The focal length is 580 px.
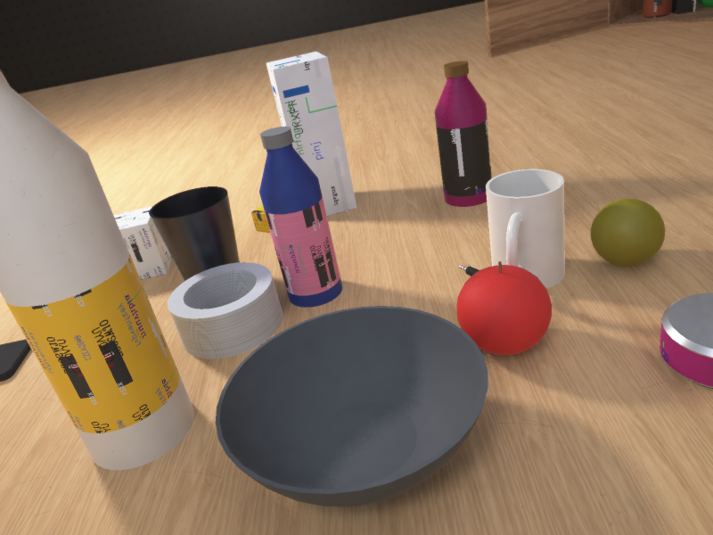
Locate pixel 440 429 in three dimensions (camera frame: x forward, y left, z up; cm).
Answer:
(41.8, -6.1, -11.7)

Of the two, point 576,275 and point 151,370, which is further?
point 576,275

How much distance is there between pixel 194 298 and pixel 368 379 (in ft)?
0.77

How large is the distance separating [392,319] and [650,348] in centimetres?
20.9

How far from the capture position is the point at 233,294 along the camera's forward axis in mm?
640

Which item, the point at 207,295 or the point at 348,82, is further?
the point at 348,82

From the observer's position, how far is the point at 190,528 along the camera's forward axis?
39.6 centimetres

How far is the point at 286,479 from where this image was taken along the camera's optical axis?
0.40 metres

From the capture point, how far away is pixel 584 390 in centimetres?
44.2

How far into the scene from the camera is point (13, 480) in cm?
46.9

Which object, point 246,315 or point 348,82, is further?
point 348,82

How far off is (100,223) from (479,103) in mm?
495

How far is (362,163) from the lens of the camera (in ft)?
3.32

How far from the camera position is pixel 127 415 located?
1.429 ft

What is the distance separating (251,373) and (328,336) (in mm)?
73

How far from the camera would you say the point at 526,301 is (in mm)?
454

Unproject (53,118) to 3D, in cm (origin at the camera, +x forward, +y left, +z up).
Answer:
(210.7, 110.4, 54.3)

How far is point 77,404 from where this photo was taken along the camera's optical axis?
16.78 inches

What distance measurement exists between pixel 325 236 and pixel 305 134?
0.23m

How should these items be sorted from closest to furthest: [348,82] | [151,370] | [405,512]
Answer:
[405,512] → [151,370] → [348,82]

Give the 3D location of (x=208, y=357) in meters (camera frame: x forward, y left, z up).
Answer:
(0.569, 0.146, -0.088)

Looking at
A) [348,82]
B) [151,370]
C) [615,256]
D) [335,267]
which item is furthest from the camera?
[348,82]

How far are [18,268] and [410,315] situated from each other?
11.08 inches
